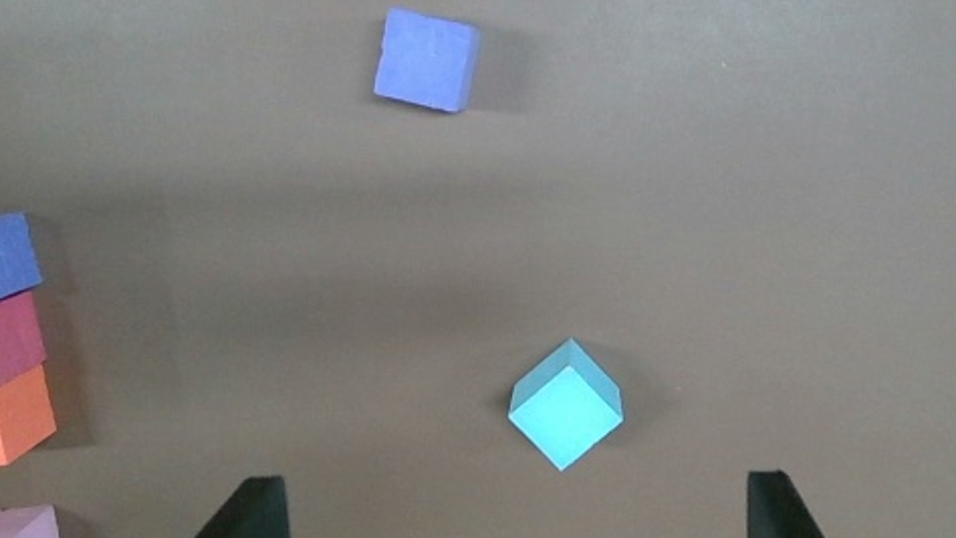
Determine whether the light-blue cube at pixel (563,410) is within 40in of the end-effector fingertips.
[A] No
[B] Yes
[B] Yes
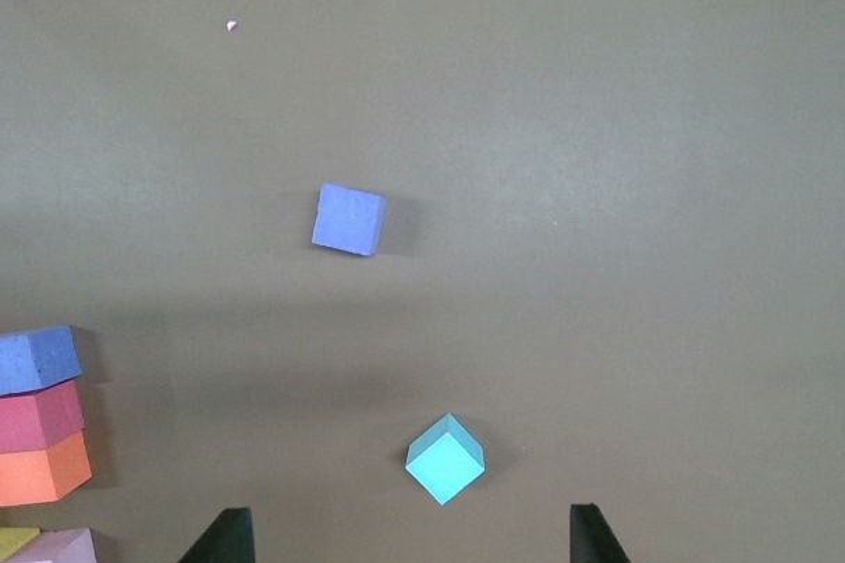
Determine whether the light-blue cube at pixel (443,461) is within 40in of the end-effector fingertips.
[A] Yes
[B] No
[A] Yes
